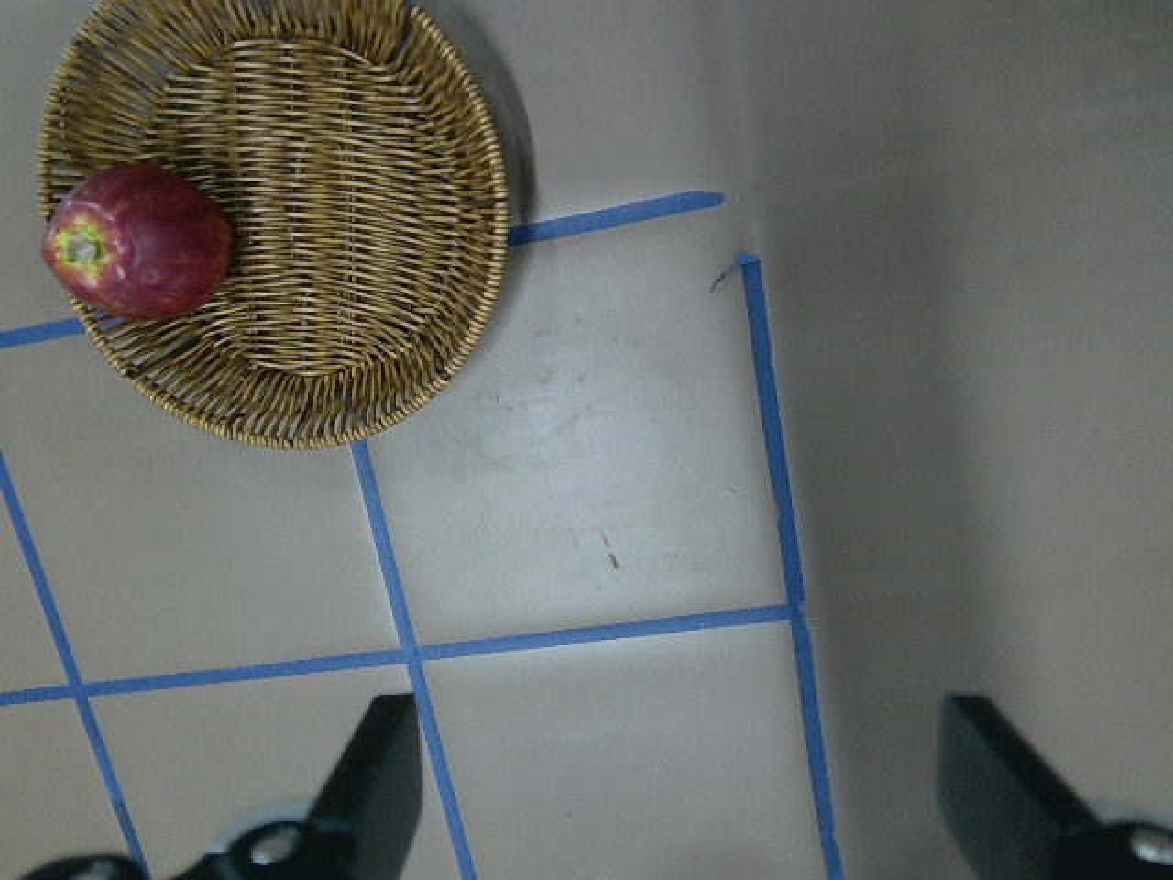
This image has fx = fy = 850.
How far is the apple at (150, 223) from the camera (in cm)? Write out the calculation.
Physical size ≈ 8.0 cm
Endpoints: (106, 312), (175, 174)
Size in pixels = √((175 − 106)² + (312 − 174)²) = 154 px
Distance = focal length × physical size / size in pixels = 850 × 8.0 / 154 = 44.2 cm
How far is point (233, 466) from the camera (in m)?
0.526
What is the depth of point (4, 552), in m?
0.560
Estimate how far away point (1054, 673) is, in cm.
48.6
